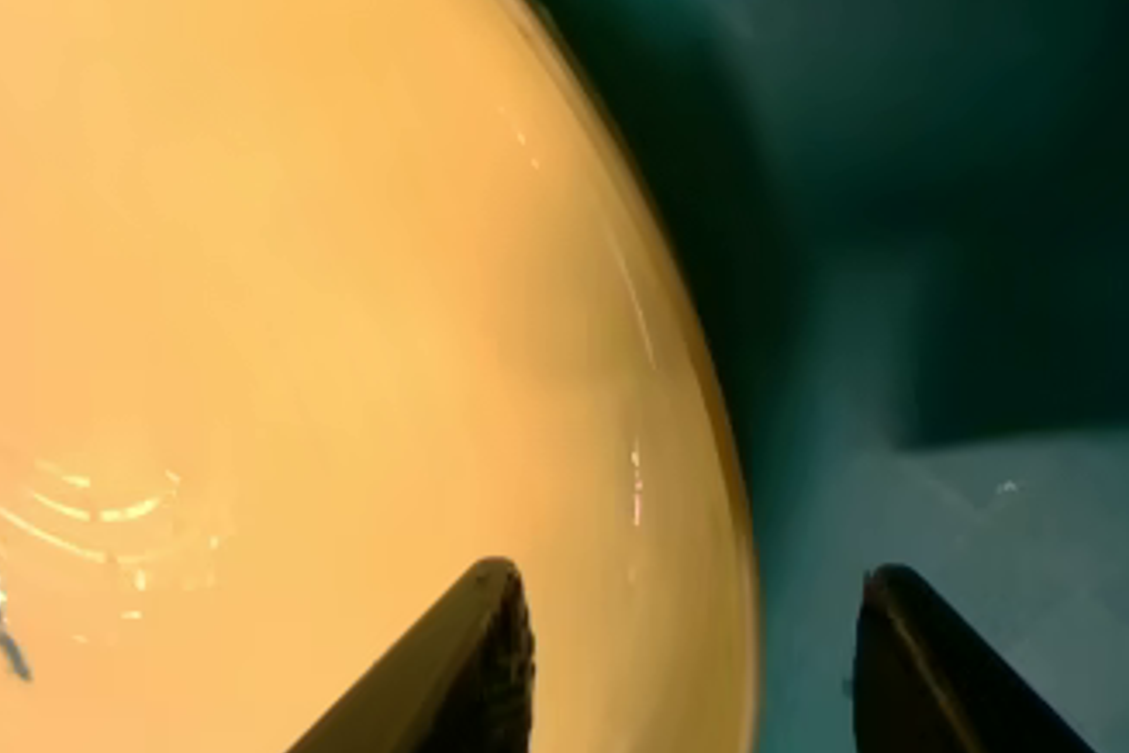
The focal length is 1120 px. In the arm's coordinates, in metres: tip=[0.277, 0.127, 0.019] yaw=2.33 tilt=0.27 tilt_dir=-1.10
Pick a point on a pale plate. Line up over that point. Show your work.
Pale plate: pixel (139, 316)
Going straight down, the gripper lands at: (741, 482)
Offset right in the image: about -0.071 m
Offset up in the image: about 0.009 m
Image right, in the arm's axes = (cos(yaw), sin(yaw)) = (cos(2.33), sin(2.33)) = (-0.688, 0.725)
Image up, in the arm's axes = (-sin(yaw), cos(yaw)) = (-0.725, -0.688)
Move = offset right * image right + offset up * image up = -0.071 * (-0.688, 0.725) + 0.009 * (-0.725, -0.688) = (0.042, -0.058) m
Goal = tip + move = (0.277, 0.127) + (0.042, -0.058) = (0.319, 0.069) m
Length of the move = sqrt(0.042^2 + (-0.058)^2) = 0.072 m
Lined up to begin with (within 0.02 m)? 0.072 >= 0.02, so no
